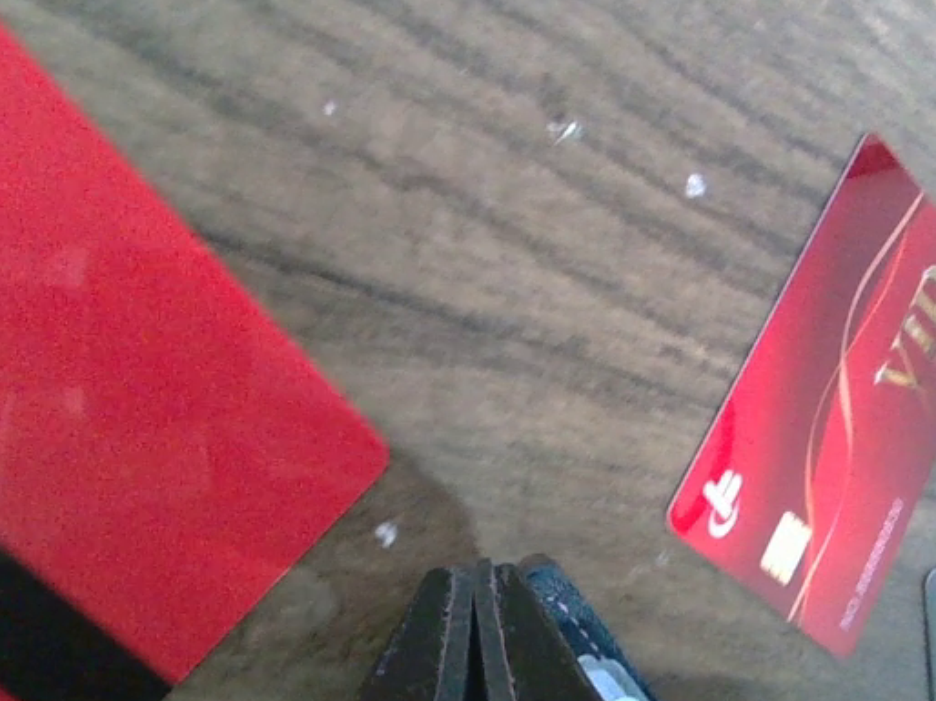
Compared with the fingertips, the red VIP card at (800,488) sits off to the side by 5.8 cm to the right.
Depth-wise, along the approach, the red VIP card at (800,488) lies in front of the fingers by 3.3 cm.
